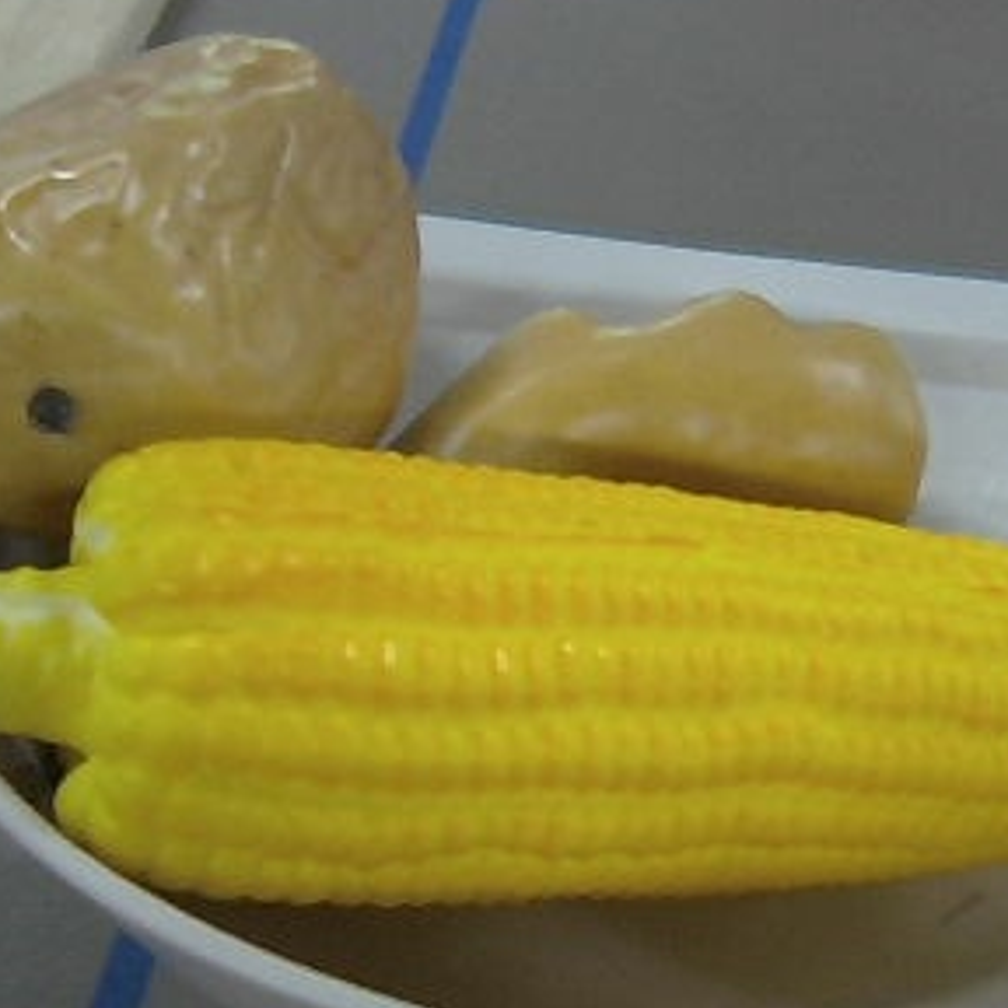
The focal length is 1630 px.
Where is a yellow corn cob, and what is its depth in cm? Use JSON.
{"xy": [330, 670], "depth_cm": 18.0}
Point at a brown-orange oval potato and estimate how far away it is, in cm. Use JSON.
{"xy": [169, 250], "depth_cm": 19.4}
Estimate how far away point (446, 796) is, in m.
0.185
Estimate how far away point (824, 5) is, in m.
0.592
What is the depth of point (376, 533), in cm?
18.8
